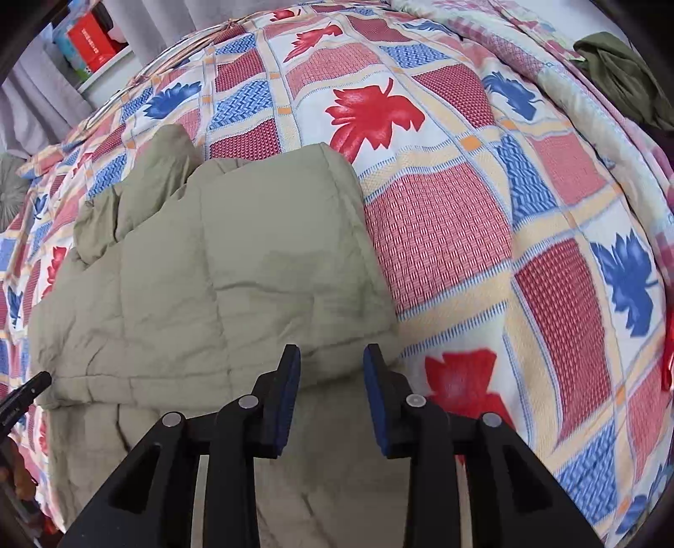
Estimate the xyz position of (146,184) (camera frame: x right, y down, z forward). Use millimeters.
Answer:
(-184, -105, 199)

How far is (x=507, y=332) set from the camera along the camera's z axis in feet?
0.449

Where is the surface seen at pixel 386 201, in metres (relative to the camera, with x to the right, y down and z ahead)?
(0.044, -0.067, 0.190)

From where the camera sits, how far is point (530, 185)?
16.2 centimetres

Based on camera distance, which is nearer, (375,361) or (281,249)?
(375,361)

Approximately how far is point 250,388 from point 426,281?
0.128 metres

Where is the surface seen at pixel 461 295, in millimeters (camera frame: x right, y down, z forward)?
(84, 4, 151)

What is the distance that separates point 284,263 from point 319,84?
0.873 feet

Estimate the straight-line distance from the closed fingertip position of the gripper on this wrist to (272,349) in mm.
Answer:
36

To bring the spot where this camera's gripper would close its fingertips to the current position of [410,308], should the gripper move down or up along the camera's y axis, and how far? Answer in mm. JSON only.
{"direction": "up", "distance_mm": 24}

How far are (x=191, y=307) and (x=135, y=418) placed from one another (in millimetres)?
124

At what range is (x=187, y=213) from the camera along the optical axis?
17.6 cm

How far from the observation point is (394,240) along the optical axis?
0.177 m

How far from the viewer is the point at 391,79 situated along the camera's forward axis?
9.22 inches

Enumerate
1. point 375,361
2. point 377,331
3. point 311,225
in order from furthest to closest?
point 311,225, point 377,331, point 375,361

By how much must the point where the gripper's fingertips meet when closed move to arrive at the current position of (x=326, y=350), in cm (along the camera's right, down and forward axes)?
(-0.3, -0.3, 1.0)

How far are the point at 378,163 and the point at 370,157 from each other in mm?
12

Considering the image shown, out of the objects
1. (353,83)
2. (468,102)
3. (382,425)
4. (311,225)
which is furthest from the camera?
(353,83)

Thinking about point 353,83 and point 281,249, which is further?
point 353,83

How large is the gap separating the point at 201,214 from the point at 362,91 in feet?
0.740

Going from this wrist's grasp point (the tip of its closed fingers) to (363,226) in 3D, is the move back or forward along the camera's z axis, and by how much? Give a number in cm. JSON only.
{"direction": "forward", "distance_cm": 3.1}

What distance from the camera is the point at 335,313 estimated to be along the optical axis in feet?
0.477

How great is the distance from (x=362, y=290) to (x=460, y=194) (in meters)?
0.110

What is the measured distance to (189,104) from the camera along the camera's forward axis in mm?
312

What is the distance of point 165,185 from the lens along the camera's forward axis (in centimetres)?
20.5

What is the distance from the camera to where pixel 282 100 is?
278 millimetres
